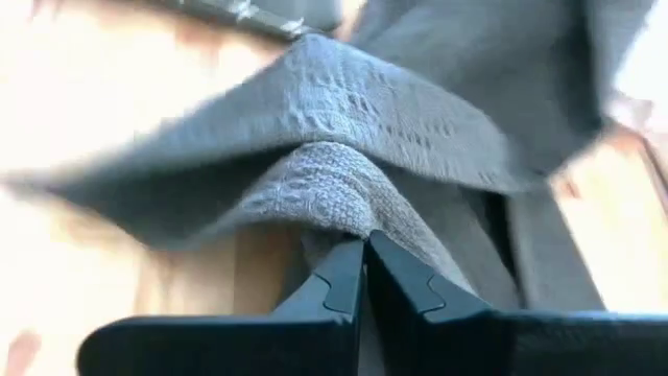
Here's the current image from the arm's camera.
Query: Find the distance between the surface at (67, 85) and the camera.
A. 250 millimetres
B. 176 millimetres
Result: B.
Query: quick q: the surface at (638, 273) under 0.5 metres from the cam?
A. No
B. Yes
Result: B.
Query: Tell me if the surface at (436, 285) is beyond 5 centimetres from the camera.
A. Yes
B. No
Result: A.
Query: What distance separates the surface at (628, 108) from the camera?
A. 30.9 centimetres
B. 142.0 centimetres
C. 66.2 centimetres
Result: A.
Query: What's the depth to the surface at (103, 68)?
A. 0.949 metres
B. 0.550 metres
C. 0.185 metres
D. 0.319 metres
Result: C.
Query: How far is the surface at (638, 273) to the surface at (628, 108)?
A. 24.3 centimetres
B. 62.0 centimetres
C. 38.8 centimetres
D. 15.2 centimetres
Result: D.
